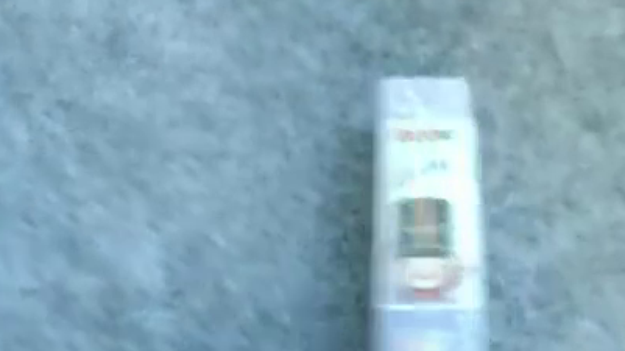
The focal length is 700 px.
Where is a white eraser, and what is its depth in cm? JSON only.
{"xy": [429, 345], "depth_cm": 12.1}
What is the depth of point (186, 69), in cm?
14.6
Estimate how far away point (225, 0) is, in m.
0.15
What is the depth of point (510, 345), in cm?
13.2
